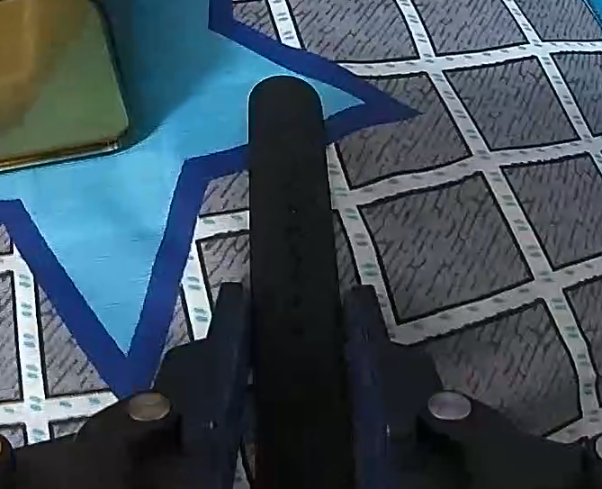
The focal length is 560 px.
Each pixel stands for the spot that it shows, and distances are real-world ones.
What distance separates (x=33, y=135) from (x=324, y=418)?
100 mm

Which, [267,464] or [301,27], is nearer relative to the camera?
[267,464]

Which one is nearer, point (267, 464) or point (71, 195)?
point (267, 464)

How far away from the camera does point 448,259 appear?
13.6 cm

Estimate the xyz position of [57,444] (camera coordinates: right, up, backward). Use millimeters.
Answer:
(-38, -33, -78)

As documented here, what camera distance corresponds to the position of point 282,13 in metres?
0.165

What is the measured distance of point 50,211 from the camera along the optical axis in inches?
5.34

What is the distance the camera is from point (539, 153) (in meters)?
0.152

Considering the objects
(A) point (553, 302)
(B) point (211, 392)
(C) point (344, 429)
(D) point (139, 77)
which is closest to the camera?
(B) point (211, 392)

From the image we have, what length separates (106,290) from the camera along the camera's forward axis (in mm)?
128

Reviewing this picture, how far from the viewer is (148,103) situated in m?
0.149

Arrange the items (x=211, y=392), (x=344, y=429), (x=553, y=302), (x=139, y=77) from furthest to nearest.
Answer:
1. (x=139, y=77)
2. (x=553, y=302)
3. (x=344, y=429)
4. (x=211, y=392)

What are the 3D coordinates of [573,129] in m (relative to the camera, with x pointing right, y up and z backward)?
(0.087, 0.034, -0.158)

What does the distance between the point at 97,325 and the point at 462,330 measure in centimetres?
8.6

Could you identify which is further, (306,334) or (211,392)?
(306,334)

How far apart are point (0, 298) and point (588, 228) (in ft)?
0.517

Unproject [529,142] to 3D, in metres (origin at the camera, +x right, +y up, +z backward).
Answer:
(0.068, 0.029, -0.154)

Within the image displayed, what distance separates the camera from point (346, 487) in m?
0.108

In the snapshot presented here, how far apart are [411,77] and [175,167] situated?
0.075m

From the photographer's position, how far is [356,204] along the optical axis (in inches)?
5.56

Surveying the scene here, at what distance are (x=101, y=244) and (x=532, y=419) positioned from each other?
0.113 m

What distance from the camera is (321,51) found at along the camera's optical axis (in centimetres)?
16.1
